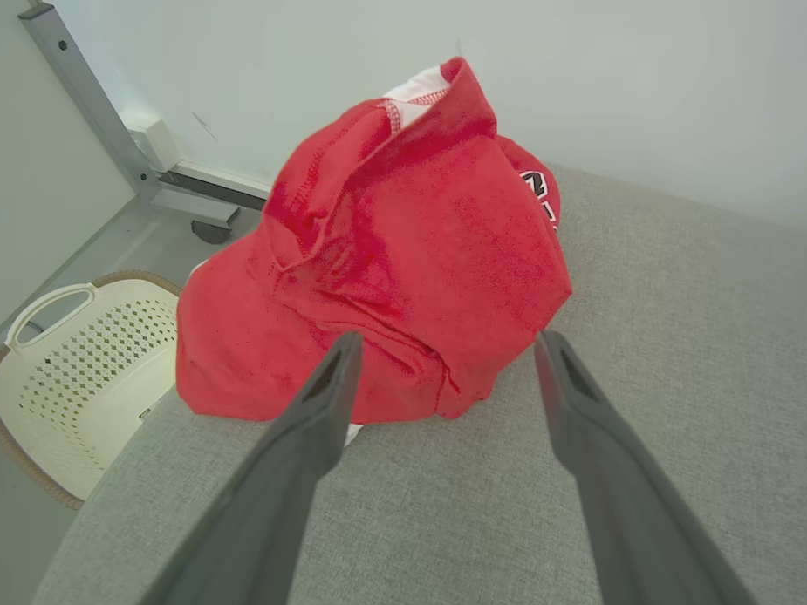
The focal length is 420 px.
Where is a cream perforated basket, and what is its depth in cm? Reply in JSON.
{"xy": [84, 367], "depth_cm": 63.5}
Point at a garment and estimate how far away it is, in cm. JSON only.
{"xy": [406, 262], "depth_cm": 18.8}
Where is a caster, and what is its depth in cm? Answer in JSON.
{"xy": [210, 230], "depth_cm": 88.8}
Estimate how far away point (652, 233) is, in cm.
35.5
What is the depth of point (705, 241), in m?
0.350
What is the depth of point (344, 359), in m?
0.096
